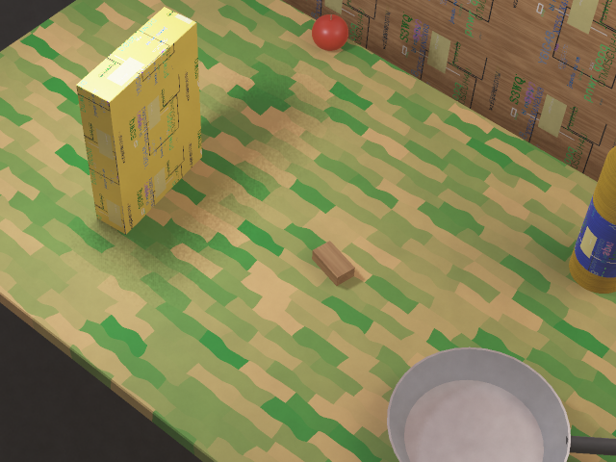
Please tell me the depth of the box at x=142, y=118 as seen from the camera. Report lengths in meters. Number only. 1.65
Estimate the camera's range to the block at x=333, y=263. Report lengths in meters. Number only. 1.73
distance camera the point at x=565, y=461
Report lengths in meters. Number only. 1.52
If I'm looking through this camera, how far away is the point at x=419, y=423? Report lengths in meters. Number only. 1.59
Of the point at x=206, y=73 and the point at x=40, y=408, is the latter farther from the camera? yes
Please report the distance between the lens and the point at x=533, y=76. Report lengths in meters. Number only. 2.18
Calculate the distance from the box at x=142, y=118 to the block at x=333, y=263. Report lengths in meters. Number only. 0.34
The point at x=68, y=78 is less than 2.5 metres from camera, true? yes
